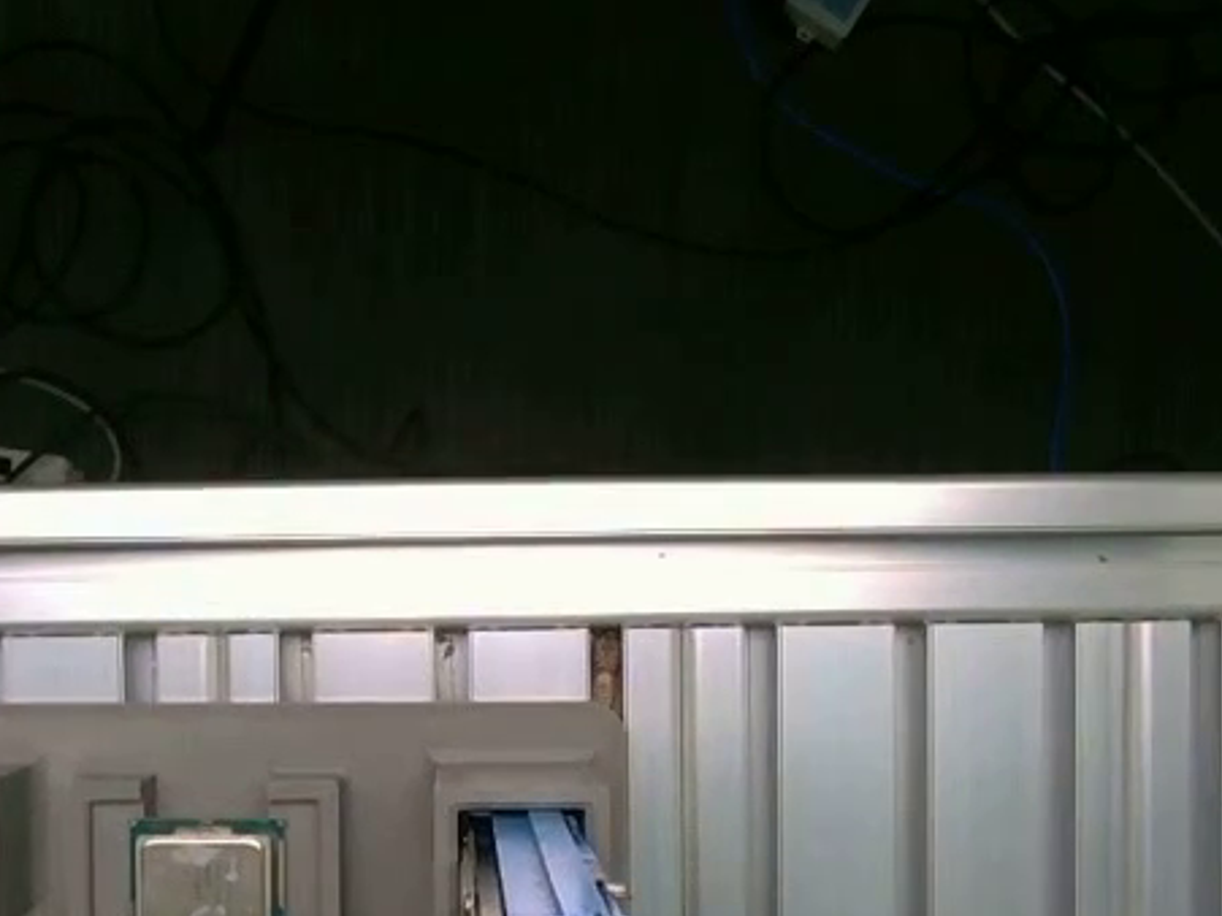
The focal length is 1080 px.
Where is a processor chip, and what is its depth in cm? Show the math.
Location: (209, 906)
Opposite edges: (134, 895), (280, 895)
Apparent span = 280 − 134 = 146 px
True span ≈ 3.5 cm
Distance from the camera = focal length × true span ÷ apparent span = 1080 × 3.5 ÷ 146 = 25.9 cm
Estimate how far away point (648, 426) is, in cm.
112.3
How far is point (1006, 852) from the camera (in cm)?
28.2
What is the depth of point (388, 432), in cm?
111.2
